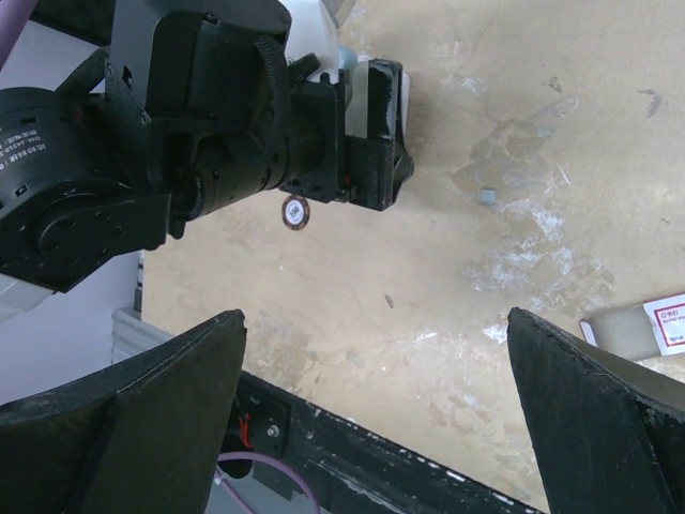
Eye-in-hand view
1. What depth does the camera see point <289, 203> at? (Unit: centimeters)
52.5 cm
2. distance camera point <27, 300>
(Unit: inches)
8.9 in
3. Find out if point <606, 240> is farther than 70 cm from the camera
no
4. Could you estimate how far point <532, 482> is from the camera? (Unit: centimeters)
37.8 cm
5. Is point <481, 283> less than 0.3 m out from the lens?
no
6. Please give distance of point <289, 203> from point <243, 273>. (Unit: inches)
4.6 in
